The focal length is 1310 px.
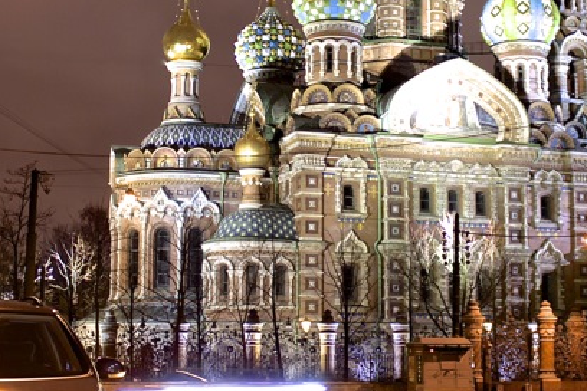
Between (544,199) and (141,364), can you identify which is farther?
(544,199)

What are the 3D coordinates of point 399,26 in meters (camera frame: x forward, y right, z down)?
(69.19, 5.62, -8.98)

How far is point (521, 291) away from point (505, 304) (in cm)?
371

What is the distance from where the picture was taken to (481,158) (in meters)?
65.3

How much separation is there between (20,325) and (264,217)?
5287 cm

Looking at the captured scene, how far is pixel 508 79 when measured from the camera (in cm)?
6906

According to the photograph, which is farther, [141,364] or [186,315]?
[186,315]

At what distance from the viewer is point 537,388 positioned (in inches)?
1745

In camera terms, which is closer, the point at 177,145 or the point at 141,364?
the point at 141,364

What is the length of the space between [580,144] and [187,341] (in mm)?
23496

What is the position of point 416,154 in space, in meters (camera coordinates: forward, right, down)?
(64.35, 6.06, -2.02)

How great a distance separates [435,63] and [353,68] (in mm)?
4432

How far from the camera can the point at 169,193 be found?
227 ft

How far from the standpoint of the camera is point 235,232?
203 ft

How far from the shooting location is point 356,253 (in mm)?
63131

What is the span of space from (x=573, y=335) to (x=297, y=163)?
1957cm

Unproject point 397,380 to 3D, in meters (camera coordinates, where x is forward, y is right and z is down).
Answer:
(50.23, 3.99, 7.05)

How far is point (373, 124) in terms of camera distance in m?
63.4

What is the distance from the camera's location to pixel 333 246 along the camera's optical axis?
62.7 meters

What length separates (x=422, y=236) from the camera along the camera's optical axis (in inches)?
2498

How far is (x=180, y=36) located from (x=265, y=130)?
7969 mm
